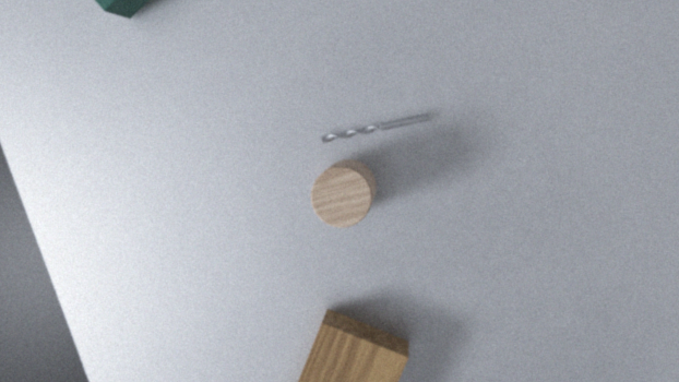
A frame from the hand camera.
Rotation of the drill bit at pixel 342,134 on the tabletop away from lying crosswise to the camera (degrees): 12
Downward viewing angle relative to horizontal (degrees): 81
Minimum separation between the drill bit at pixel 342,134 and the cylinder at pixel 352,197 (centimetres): 1.0
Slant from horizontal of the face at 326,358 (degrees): 0
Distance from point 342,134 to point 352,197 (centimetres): 4.6
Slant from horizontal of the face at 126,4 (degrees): 90
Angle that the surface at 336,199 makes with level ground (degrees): 0
